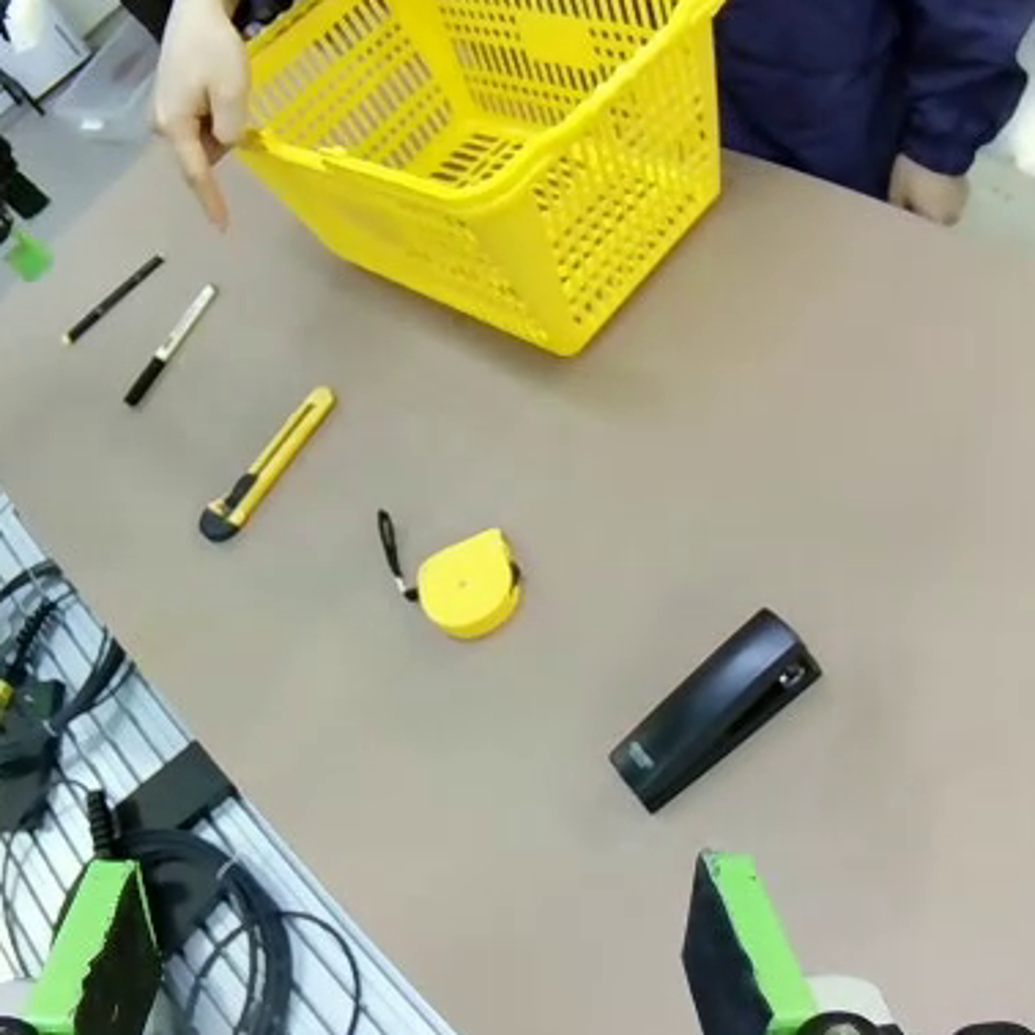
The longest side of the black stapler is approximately 11.2 centimeters.
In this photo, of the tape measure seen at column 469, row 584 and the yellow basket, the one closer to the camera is the tape measure.
